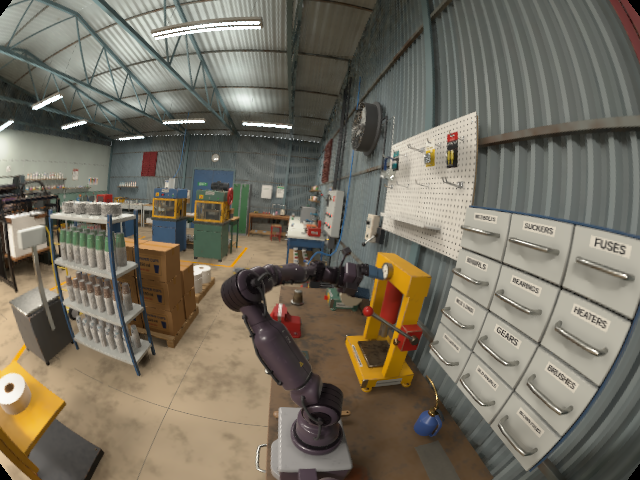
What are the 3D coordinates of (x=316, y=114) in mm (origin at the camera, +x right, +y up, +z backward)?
(-100, 3570, -6044)

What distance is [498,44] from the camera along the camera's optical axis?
54.4 cm

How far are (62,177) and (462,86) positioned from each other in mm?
10326

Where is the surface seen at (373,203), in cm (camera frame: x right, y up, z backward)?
(49.4, 33.7, -211.8)

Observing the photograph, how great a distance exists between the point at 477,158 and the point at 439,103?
0.588 metres

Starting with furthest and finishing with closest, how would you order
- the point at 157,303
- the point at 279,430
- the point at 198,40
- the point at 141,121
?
the point at 141,121 > the point at 198,40 > the point at 157,303 > the point at 279,430

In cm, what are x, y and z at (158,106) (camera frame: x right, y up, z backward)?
(-483.9, 400.0, -507.8)

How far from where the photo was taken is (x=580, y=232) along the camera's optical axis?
23.2cm

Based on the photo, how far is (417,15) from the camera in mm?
1140

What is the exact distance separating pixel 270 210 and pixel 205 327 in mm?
6331

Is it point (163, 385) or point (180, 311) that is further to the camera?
point (180, 311)

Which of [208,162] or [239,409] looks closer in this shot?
[239,409]

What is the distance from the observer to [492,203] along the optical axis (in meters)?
0.748

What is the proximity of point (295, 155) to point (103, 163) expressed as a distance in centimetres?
848.8

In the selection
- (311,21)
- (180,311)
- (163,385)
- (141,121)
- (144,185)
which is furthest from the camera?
(144,185)

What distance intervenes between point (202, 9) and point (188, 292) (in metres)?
4.292

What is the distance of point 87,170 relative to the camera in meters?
5.730

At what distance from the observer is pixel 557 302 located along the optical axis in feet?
0.882

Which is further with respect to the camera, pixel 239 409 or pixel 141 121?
pixel 141 121

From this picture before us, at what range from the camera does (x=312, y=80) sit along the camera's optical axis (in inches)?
173.08

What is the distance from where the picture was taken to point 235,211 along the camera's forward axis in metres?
7.702

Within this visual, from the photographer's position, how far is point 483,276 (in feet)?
1.630

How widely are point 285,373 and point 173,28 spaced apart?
293.2cm
